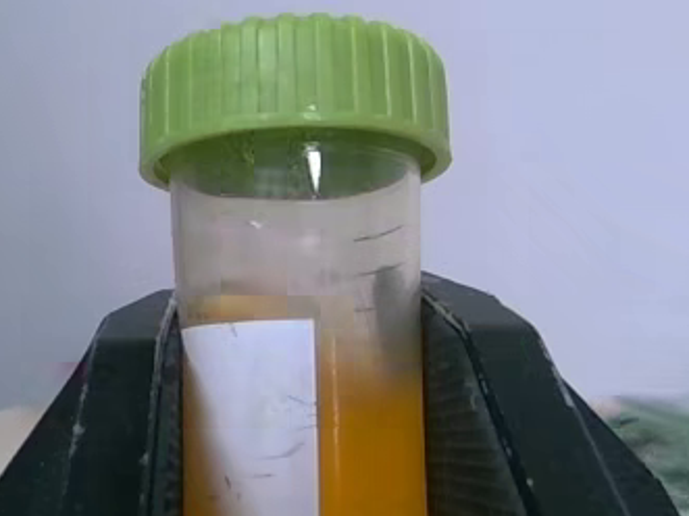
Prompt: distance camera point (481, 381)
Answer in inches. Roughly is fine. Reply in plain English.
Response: Point (481, 381) appears at a camera distance of 3 in.

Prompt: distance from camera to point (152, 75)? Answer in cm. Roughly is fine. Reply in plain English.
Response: The depth of point (152, 75) is 8 cm.

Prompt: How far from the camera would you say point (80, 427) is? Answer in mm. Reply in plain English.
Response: Point (80, 427) lies at roughly 64 mm from the camera.

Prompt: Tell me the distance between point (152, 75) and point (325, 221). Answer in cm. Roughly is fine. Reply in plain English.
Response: Straight-line distance, point (152, 75) to point (325, 221): 2 cm.

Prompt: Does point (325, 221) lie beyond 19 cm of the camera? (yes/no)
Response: no

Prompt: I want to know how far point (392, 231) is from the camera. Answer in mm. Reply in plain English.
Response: Seen from the camera, point (392, 231) lies at a depth of 83 mm.

